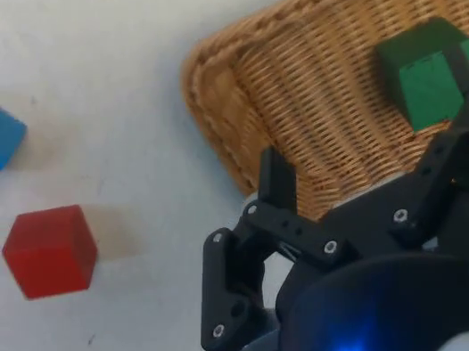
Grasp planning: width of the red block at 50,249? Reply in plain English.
The true width of the red block at 50,249 is 2.7 inches.
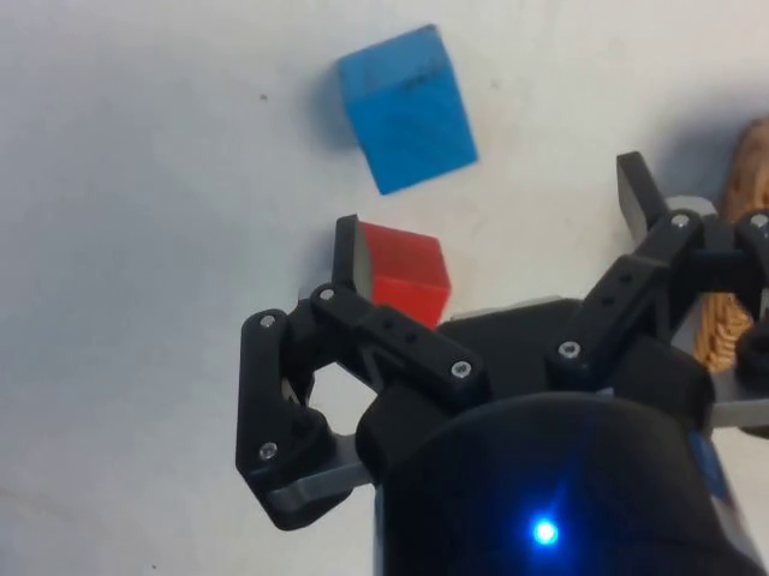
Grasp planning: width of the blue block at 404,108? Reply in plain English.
The true width of the blue block at 404,108 is 1.9 inches.
